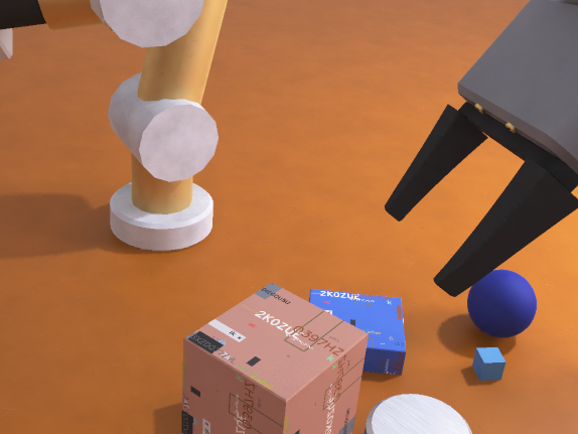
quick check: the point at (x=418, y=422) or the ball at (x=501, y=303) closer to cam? point at (x=418, y=422)
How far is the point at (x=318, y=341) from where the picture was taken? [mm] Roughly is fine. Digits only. 444
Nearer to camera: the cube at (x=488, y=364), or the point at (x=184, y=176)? cube at (x=488, y=364)
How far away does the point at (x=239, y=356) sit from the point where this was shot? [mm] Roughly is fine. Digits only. 428
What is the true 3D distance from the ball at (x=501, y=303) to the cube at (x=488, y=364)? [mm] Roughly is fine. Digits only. 62
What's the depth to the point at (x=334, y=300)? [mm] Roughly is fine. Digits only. 777
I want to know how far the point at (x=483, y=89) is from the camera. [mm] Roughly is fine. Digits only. 313
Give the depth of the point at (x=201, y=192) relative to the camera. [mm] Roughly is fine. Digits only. 926
